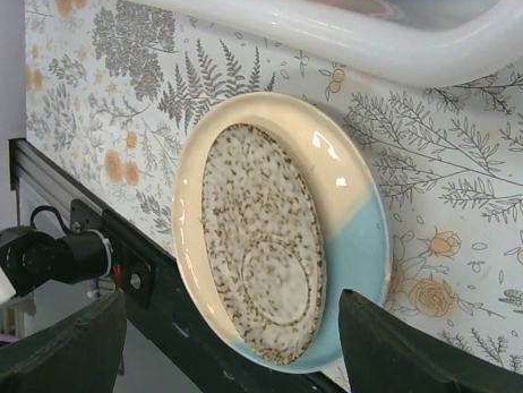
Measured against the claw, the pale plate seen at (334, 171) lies right.
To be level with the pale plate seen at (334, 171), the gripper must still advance 13.3 centimetres.
